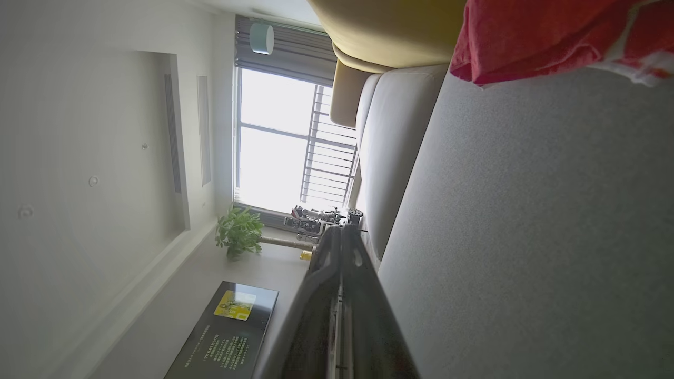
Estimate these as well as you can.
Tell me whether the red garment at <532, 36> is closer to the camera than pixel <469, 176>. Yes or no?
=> yes
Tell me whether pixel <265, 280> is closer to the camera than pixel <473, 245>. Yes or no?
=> no
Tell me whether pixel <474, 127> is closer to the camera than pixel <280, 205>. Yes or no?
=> yes
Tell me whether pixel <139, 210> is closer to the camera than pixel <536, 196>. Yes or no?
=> no
